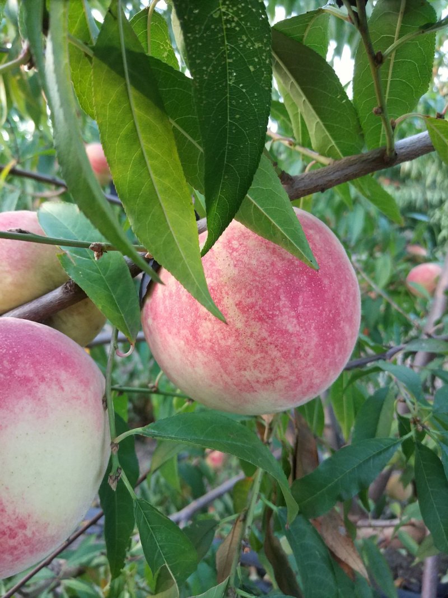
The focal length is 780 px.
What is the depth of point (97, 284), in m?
0.31
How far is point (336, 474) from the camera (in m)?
0.34
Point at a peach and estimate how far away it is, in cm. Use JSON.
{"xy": [261, 322], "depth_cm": 29.4}
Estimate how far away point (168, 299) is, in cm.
31.2
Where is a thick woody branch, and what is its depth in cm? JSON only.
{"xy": [356, 166], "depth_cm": 31.6}
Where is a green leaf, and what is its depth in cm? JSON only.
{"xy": [146, 155], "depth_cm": 25.0}
